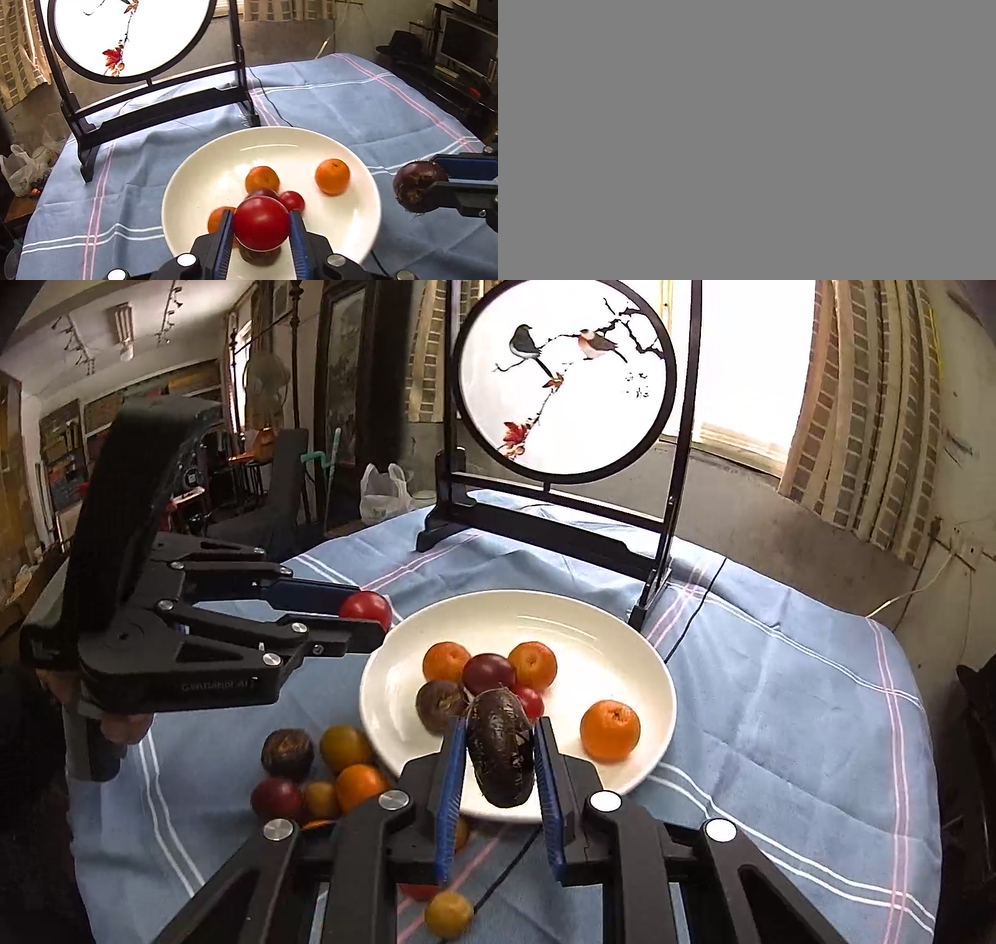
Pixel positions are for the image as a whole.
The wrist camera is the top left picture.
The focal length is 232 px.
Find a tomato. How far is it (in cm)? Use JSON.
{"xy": [262, 228], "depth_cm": 10.8}
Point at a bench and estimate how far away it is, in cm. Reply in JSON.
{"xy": [396, 122], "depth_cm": 40.8}
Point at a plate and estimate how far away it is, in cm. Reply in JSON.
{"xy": [203, 175], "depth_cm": 31.4}
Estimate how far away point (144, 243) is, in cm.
24.9
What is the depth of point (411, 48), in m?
0.95
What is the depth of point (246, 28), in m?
0.98
